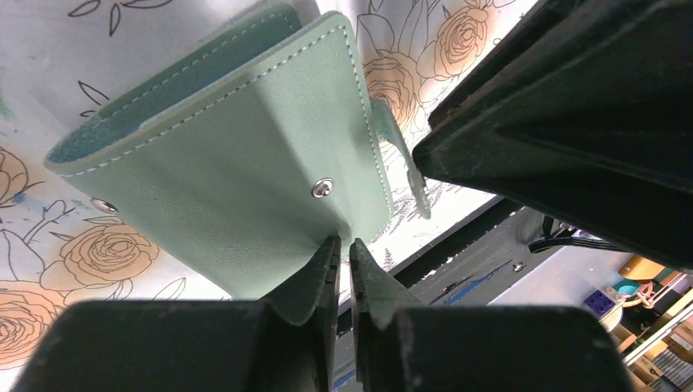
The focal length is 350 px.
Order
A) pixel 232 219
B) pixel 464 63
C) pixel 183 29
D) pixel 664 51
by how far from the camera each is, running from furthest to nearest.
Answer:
1. pixel 464 63
2. pixel 232 219
3. pixel 183 29
4. pixel 664 51

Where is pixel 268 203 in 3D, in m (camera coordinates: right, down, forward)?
(-0.026, 0.001, 0.115)

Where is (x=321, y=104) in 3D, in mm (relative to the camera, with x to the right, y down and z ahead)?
(-8, -27, 100)

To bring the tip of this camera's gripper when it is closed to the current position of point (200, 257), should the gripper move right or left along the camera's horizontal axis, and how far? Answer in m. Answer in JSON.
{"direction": "left", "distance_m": 0.047}

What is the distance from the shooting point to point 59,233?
103mm

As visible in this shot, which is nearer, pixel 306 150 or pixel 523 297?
pixel 306 150

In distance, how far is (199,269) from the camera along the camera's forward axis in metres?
0.120

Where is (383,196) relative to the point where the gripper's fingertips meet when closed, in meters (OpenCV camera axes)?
(0.017, -0.020, 0.002)

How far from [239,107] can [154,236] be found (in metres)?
0.047

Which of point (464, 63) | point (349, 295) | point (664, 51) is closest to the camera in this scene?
point (664, 51)

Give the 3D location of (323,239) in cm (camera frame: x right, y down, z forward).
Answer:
(-1.0, 1.6, 14.3)

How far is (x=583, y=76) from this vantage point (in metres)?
0.069

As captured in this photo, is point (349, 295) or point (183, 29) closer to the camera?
point (183, 29)

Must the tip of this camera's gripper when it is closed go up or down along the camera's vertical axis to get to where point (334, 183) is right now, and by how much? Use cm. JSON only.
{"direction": "up", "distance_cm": 2.5}

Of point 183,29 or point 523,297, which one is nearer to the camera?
point 183,29

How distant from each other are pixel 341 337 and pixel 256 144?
173 millimetres

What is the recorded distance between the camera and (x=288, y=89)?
9.2 cm

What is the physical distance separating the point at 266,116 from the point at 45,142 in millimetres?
56

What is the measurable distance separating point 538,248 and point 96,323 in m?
0.311

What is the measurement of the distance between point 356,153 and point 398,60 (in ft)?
0.124

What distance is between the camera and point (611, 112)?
0.072 meters

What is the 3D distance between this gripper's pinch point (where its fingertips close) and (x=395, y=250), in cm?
6.1

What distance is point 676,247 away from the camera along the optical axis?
0.079m

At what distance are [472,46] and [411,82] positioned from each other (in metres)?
0.030

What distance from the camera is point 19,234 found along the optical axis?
98mm

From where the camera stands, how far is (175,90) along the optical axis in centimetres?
9.1

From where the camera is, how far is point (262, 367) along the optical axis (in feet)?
0.138
